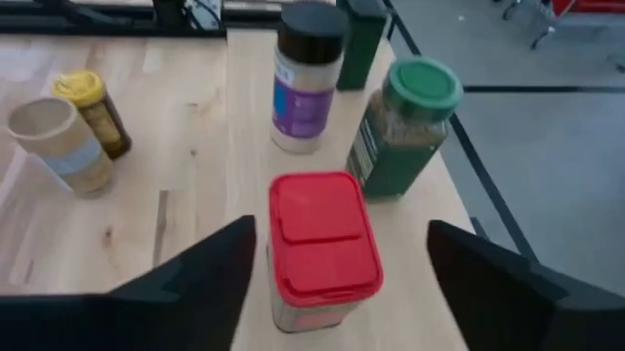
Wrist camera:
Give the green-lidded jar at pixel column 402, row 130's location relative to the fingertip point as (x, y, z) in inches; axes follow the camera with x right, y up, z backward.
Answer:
(1.7, 1.9, -3.1)
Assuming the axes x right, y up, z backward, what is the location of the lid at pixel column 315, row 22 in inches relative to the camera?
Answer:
(0.1, 3.7, -7.5)
